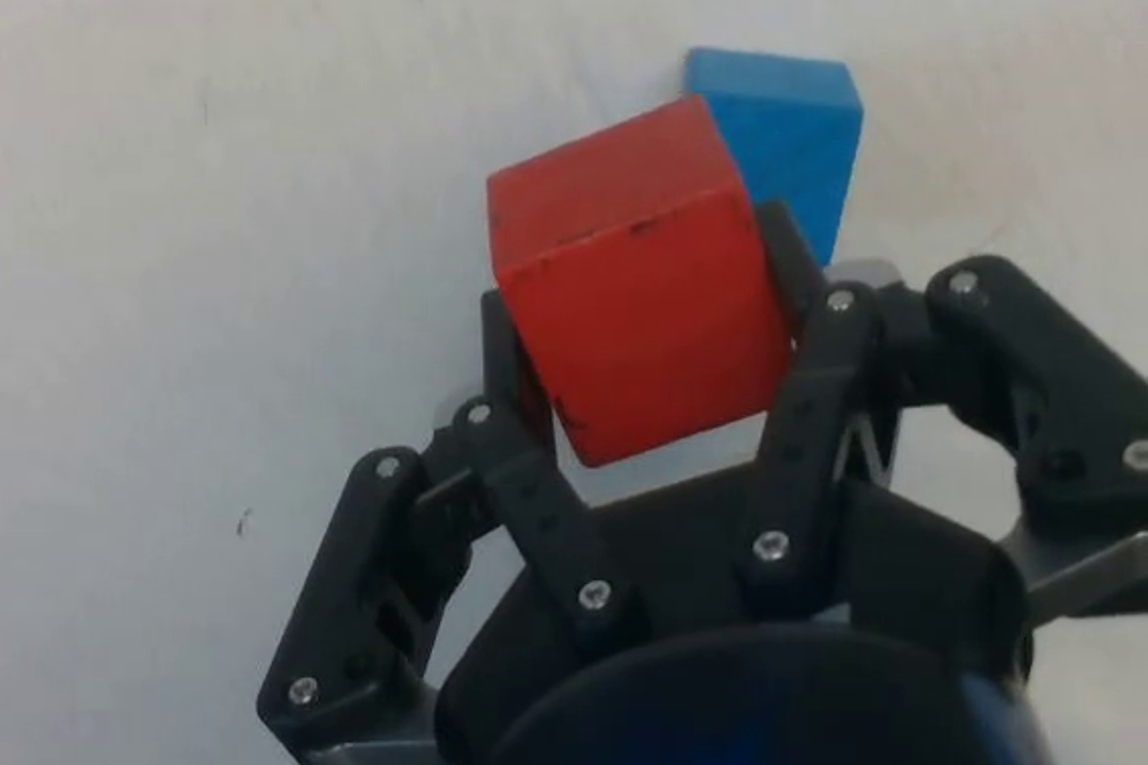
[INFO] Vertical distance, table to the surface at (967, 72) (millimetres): 0
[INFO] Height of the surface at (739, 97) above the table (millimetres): 51
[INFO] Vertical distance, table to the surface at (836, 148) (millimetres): 51
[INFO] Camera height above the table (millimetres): 401
